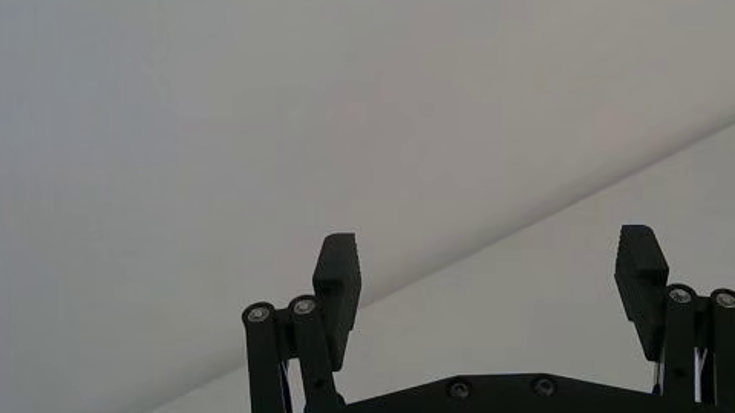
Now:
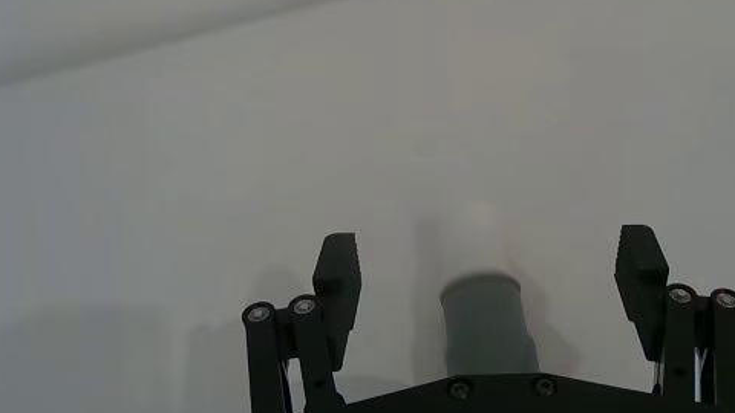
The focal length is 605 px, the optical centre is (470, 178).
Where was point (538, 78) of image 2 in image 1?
[593, 263]
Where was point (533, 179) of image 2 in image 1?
[613, 341]
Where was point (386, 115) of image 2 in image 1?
[482, 316]
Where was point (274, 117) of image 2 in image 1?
[395, 334]
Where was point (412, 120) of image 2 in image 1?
[503, 315]
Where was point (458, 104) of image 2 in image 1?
[536, 296]
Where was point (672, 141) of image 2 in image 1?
hidden
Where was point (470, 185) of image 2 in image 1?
[564, 355]
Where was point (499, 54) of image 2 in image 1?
[557, 251]
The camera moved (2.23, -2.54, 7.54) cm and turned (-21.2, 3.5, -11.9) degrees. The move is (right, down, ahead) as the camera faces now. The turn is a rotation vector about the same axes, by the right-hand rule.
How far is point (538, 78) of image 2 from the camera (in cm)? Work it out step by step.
Match in image 1: (593, 263)
Lens distortion: small
Without the rotation = (593, 263) rotated by (21.2, -3.5, 11.9) degrees = (559, 58)
Shift in x = 559 - 538 = 21 px
Pixels from centre = 559 - 470 = 89 px
Depth = (focal length * move right - pixels from centre * move ahead) / shift = (605 * 2.23 - 89 * 7.54) / 21 = (1349.15 - 671.06) / 21 = 678.09 / 21 = 32.3 cm
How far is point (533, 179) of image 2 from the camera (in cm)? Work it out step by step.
Match in image 1: (613, 341)
Lens distortion: small
Without the rotation = (613, 341) rotated by (21.2, -3.5, 11.9) degrees = (558, 135)
Shift in y = 135 - 179 = -44 px
Pixels from centre = 135 - 178 = -43 px
Depth = (focal length * move down - pixels from centre * move ahead) / shift = (605 * (-2.54) - (-43) * 7.54) / (-44) = (-1536.7 - (-324.22)) / (-44) = -1212.48 / (-44) = 27.6 cm
